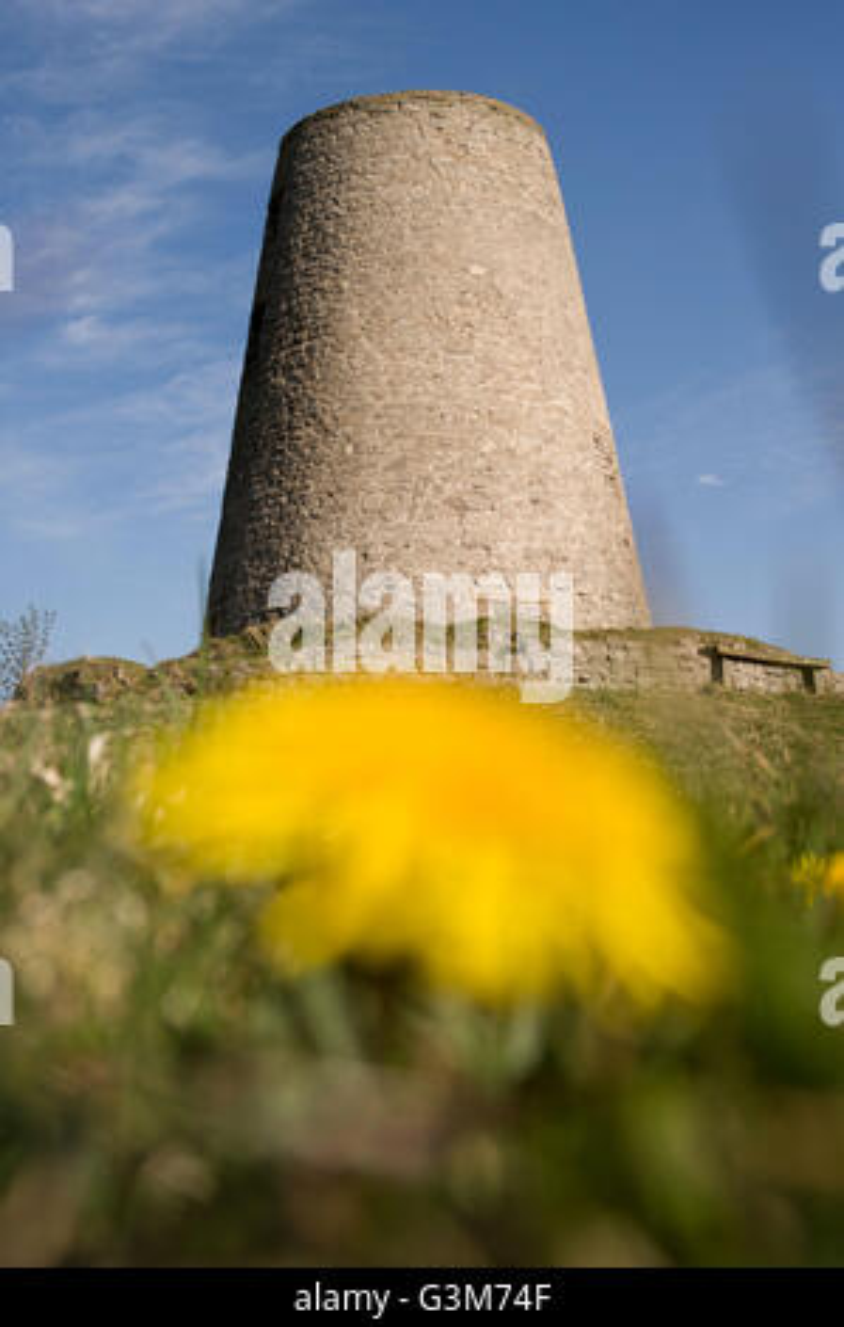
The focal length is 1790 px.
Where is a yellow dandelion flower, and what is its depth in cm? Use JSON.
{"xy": [441, 837], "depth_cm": 12.1}
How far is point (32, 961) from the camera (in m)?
0.121
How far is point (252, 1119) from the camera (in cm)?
11.9
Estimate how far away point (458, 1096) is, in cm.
11.9
